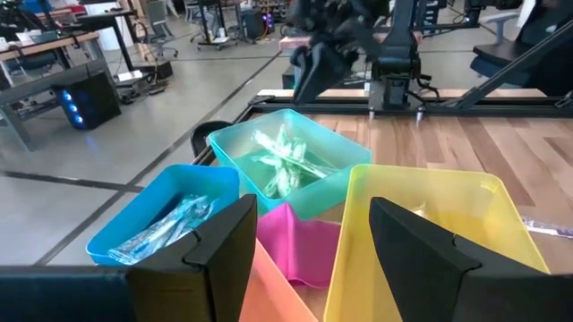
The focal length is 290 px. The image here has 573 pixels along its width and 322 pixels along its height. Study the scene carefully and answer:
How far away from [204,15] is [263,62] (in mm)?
2017

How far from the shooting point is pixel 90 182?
2.184 metres

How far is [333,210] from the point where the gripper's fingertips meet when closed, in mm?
340

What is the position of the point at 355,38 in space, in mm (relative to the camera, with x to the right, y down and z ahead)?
(78, -145, 333)

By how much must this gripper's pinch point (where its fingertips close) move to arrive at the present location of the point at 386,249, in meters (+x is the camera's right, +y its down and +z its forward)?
(0.021, 0.008, -0.019)

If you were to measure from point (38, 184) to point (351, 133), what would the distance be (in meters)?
2.645

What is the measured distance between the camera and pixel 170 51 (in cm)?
558.4

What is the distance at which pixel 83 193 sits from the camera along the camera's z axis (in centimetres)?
207.0

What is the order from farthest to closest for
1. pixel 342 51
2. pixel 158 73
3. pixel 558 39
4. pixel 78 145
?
1. pixel 158 73
2. pixel 78 145
3. pixel 558 39
4. pixel 342 51

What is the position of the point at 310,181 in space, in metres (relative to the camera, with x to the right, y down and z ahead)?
(0.036, 0.029, 0.482)

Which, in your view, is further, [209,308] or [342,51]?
[342,51]

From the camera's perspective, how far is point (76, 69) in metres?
3.151

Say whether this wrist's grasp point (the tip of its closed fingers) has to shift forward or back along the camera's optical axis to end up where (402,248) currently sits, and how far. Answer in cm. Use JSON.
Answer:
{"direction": "back", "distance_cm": 2.9}

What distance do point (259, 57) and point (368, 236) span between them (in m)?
4.979

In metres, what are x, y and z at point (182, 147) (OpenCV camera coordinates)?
(-0.931, -0.143, 2.541)

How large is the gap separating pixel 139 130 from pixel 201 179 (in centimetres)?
288.8

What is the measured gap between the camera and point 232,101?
337.4 centimetres

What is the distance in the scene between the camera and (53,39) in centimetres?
290.0

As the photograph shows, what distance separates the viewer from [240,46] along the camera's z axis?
568.8 centimetres

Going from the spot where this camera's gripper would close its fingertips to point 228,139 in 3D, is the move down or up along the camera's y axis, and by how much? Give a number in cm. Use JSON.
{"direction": "up", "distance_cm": 6.5}

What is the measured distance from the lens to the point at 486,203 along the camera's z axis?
38.3 centimetres

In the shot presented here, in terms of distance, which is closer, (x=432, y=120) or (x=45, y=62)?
(x=432, y=120)

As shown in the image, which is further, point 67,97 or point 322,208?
point 67,97

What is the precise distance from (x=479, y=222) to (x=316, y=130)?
299 mm

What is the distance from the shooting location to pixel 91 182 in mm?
2183

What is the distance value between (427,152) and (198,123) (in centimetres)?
270.1

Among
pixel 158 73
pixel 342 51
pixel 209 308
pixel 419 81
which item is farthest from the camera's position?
pixel 158 73
